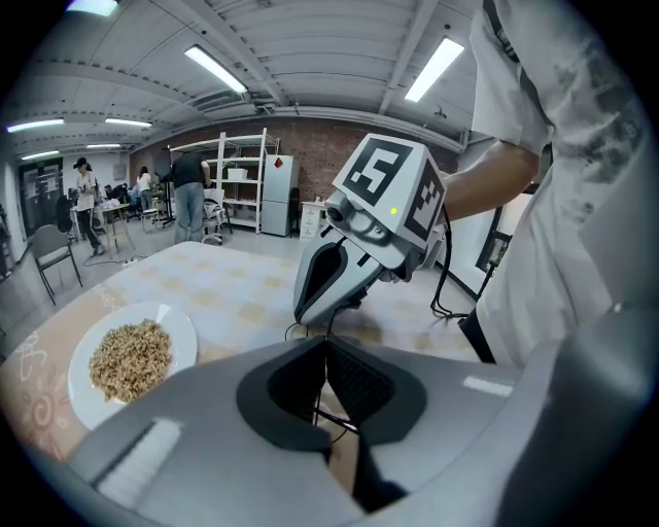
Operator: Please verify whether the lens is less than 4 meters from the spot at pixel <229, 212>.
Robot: Yes.
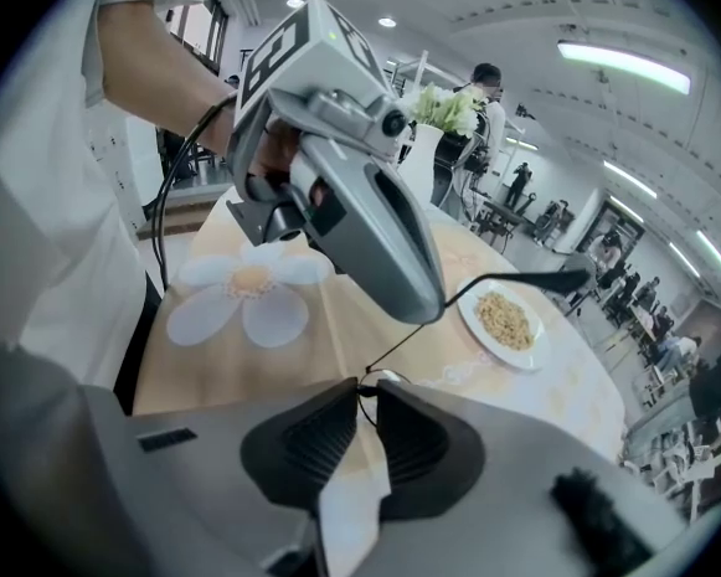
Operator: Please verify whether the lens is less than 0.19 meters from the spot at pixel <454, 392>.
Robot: Yes.
